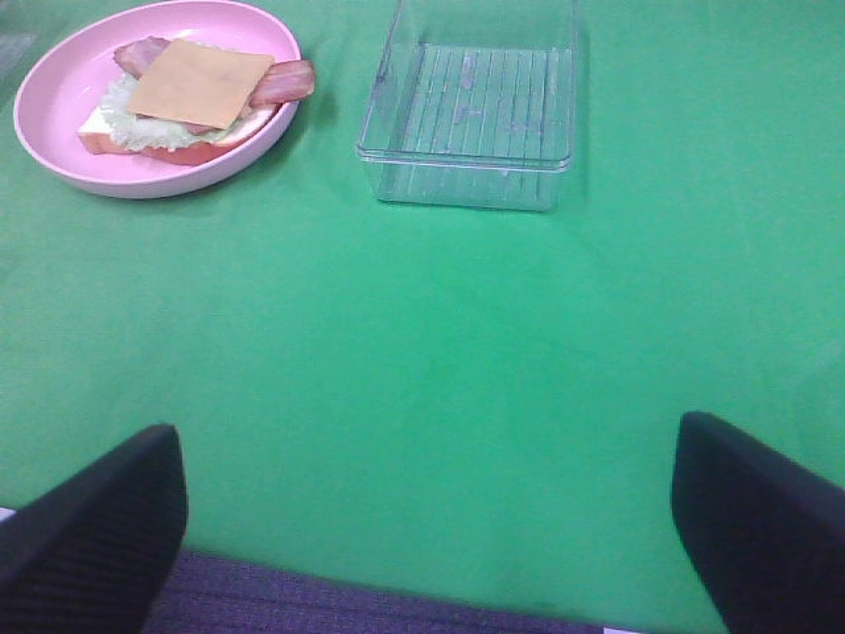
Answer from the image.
In the image, to point at the sandwich located at (189, 102), up or down for the end effector?

Move up in the image.

For alignment with the sandwich located at (189, 102), would you move the gripper left or right?

Left, judging by the image.

If the hand keeps moving straight where it points, how far until the fingertips are level with the sandwich located at (189, 102) (metres)?

Estimated 0.35 m.

